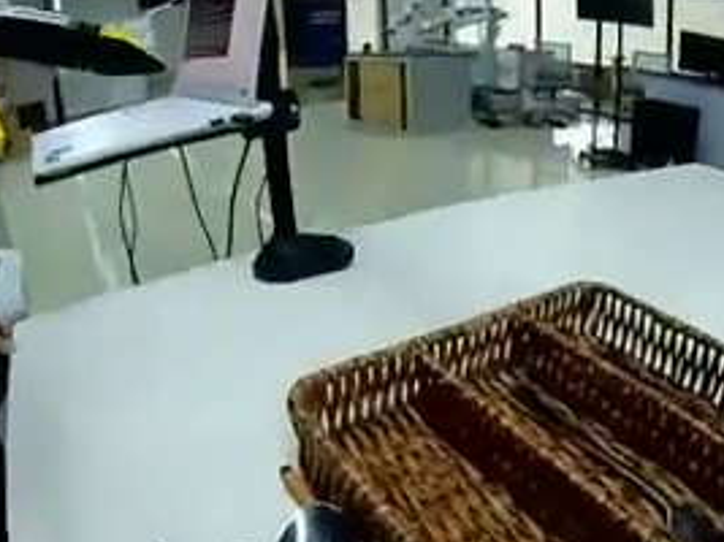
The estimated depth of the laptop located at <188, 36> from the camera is 79.0 centimetres.
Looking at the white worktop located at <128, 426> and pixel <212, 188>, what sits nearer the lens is the white worktop located at <128, 426>.
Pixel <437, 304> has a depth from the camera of 49.5 centimetres.
